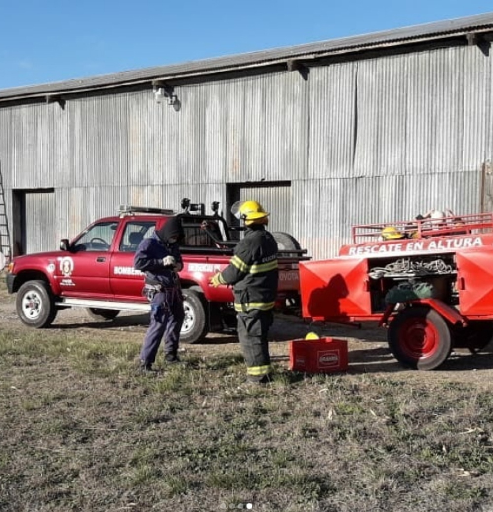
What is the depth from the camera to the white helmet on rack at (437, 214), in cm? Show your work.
Edge pixels: (429, 215), (446, 215)
True size across the view ≈ 22.5 cm
Size in the image = 446 - 429 = 17 px
Focal length ≈ 710 px
Depth = focal length · true size / size in the image = 710 · 22.5 / 17 = 939.7 cm
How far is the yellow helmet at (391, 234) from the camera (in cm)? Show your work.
Edge pixels: (381, 235), (404, 234)
True size across the view ≈ 28.8 cm
Size in the image = √((404 - 381)² + (235 - 234)²) = 23 px
Depth = focal length · true size / size in the image = 710 · 28.8 / 23 = 889.0 cm
